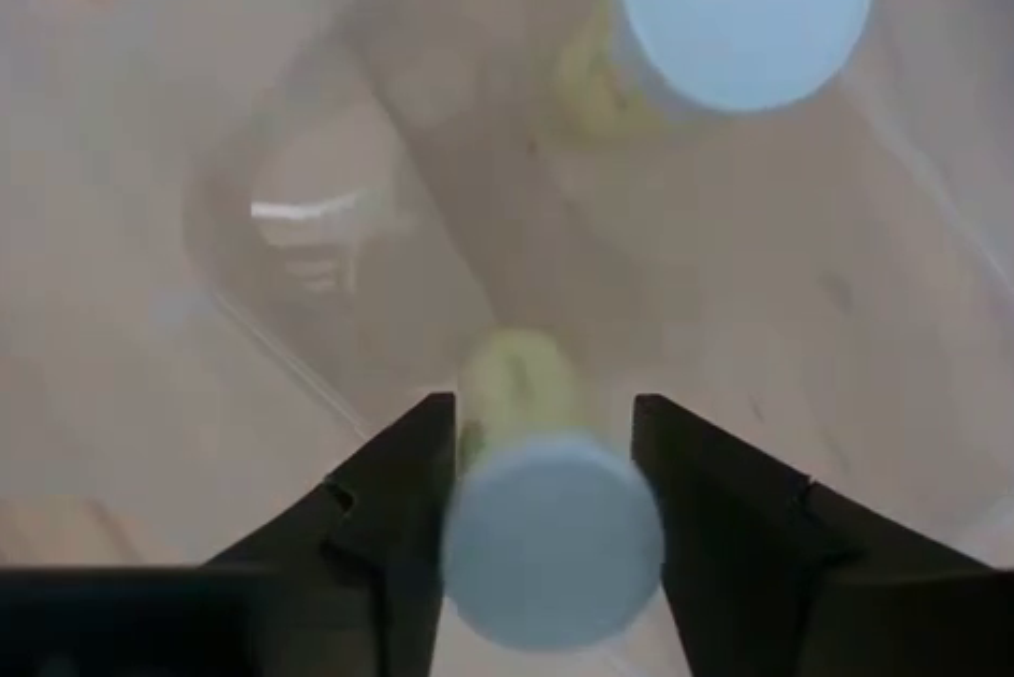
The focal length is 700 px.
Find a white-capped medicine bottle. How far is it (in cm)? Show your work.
Position in the image: (551, 542)
Endpoints: (455, 482), (655, 504)
Span in pixels = √((655 − 455)² + (504 − 482)²) = 201 px
Real span ≈ 2.5 cm
Depth = focal length × real span / span in pixels = 700 × 2.5 / 201 = 8.7 cm
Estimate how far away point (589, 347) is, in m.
0.148
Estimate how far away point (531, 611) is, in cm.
9.0
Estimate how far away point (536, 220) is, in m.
0.142
